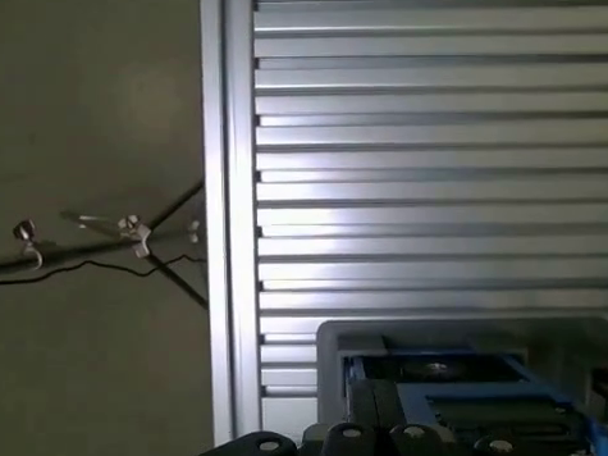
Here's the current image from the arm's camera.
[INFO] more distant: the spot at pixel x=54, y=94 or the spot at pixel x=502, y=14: the spot at pixel x=54, y=94
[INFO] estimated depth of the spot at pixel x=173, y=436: 4.1 ft
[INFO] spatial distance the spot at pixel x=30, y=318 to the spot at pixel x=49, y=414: 0.8 ft
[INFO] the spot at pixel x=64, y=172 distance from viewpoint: 4.1 ft
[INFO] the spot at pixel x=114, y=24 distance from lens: 4.1 ft
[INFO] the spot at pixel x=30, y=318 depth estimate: 4.2 ft
